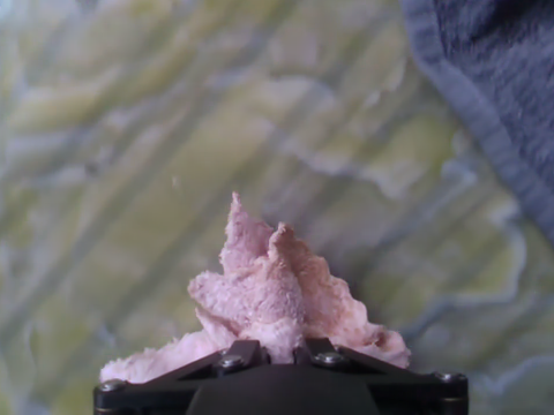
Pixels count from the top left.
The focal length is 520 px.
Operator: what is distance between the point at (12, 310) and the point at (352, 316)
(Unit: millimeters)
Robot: Around 196 mm, point to point.
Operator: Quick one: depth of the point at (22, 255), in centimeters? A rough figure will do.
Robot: It's 29 cm away.
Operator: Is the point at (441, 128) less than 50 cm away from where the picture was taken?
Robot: Yes
